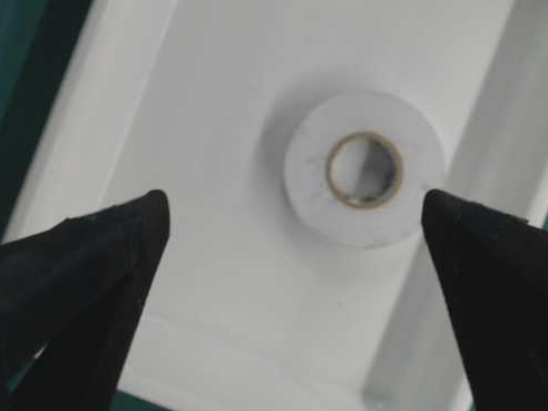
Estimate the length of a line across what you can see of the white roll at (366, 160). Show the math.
True size ≈ 7.5 cm
Opposite edges: (326, 237), (399, 99)
Size in the image = √((399 - 326)² + (237 - 99)²) = 156 px
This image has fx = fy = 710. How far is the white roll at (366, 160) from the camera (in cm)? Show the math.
Distance from the camera = focal length · true size / size in the image = 710 · 7.5 / 156 = 34.1 cm
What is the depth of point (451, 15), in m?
0.36
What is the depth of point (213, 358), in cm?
35.5
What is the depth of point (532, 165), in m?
0.33
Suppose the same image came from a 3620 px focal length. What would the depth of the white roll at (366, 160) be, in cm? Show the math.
Distance from the camera = focal length · true size / size in the image = 3620 · 7.5 / 156 = 174.0 cm
